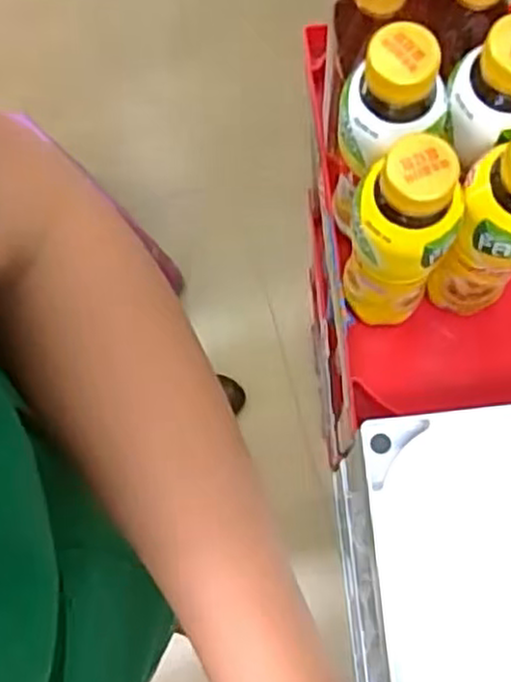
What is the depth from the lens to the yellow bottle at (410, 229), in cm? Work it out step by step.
Edges: (433, 134), (369, 326)
Actual span across the view ~ 13.1 cm
Span in pixels = sqrt((433 - 369)**2 + (326 - 134)**2) = 202 px
Focal length ~ 730 px
Distance from the camera = focal length * actual span / span in pixels = 730 * 13.1 / 202 = 47.3 cm
